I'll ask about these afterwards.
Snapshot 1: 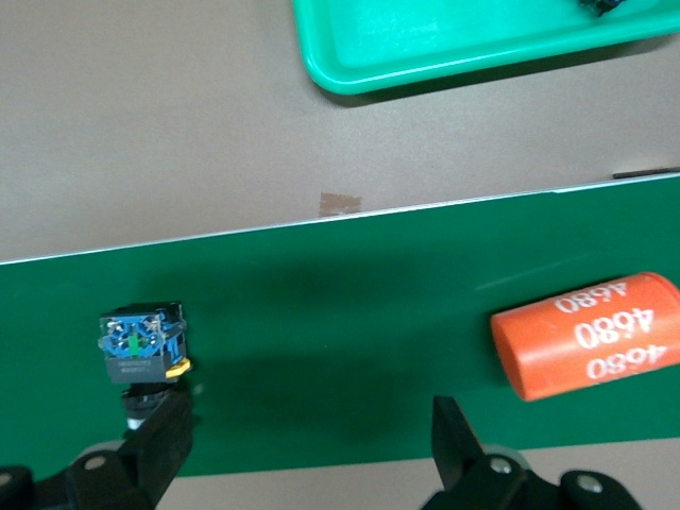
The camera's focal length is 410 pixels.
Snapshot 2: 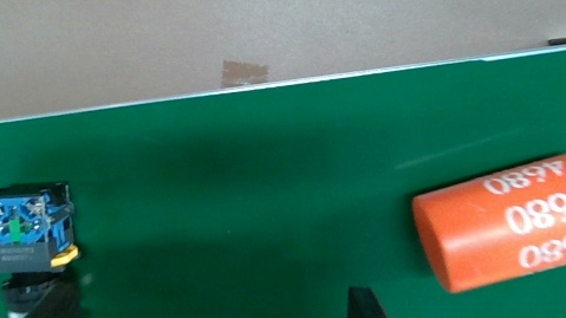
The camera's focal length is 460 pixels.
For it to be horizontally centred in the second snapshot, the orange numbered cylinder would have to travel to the left.
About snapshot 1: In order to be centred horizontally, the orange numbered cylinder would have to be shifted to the left.
